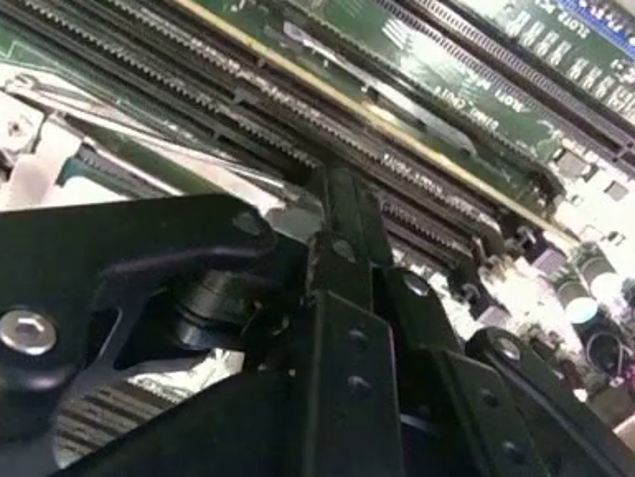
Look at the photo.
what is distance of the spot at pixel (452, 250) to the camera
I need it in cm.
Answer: Roughly 17.5 cm from the viewpoint.
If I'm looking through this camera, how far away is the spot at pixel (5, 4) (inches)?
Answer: Looks like 5.5 in.
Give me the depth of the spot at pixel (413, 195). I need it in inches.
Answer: I'd say 6.5 in.
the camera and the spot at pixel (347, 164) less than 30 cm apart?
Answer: Yes
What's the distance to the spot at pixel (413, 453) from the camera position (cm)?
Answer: About 8.8 cm.
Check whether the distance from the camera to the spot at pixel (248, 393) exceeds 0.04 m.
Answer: Yes
